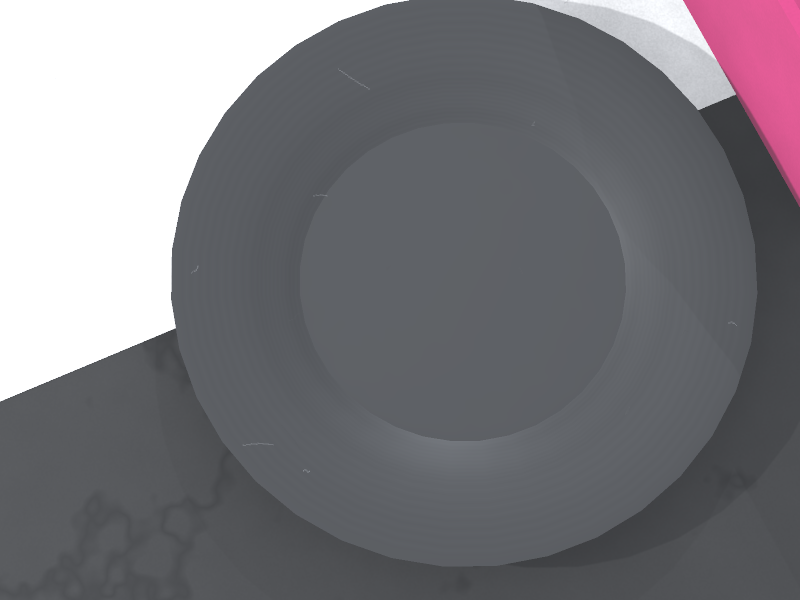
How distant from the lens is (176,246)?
57.3 cm

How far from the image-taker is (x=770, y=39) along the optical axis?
0.55m

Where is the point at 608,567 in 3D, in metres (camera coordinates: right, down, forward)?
(0.064, 0.082, 0.568)

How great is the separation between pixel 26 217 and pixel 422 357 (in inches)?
5.28

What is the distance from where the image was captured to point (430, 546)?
0.55 metres

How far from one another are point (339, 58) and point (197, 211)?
6.7 cm

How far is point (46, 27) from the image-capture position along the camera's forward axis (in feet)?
1.98

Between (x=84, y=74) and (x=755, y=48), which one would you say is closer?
(x=755, y=48)

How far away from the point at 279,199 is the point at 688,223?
5.05 inches

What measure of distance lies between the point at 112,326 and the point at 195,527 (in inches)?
2.71

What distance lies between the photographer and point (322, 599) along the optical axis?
565 mm

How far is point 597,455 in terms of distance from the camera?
56.3 centimetres

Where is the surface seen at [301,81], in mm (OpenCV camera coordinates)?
(-31, -69, 586)

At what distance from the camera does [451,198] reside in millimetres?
587

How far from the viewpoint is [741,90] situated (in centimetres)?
59.3
